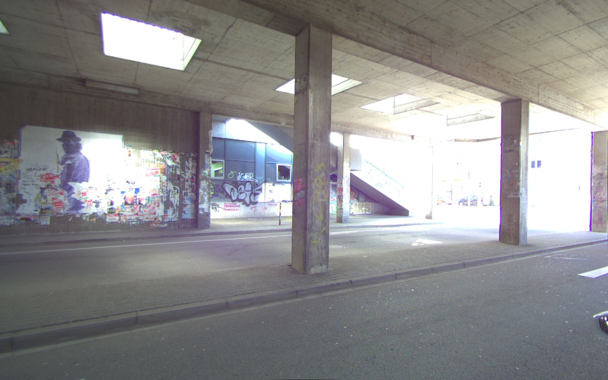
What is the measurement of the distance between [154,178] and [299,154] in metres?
8.34

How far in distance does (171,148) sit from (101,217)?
3301mm

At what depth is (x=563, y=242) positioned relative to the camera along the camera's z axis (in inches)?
365

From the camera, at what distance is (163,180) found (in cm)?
1175

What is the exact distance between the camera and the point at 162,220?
1174 cm

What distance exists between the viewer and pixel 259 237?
10386 millimetres

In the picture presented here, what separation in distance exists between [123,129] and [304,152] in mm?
8792

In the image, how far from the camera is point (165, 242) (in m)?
8.95

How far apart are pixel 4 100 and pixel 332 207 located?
1562 cm

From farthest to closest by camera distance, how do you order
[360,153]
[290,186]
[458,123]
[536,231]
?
[360,153] > [458,123] > [536,231] > [290,186]

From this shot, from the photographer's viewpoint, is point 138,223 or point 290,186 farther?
point 138,223

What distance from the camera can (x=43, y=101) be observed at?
9.88m

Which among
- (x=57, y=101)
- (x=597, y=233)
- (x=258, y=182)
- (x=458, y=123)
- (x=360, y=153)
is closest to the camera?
(x=57, y=101)

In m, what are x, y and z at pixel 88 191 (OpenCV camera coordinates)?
(-7.36, -0.04, 10.53)

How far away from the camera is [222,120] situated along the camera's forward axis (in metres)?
16.3

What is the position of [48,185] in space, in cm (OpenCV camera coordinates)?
(-823, -23, 996)

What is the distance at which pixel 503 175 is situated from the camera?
9193 millimetres

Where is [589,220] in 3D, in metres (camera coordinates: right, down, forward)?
(11.80, 1.13, 12.98)

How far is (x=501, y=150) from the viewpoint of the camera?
925cm

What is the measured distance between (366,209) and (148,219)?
564 inches

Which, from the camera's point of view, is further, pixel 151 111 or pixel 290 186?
pixel 151 111

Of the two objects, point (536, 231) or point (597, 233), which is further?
point (536, 231)

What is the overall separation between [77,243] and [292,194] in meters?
7.11
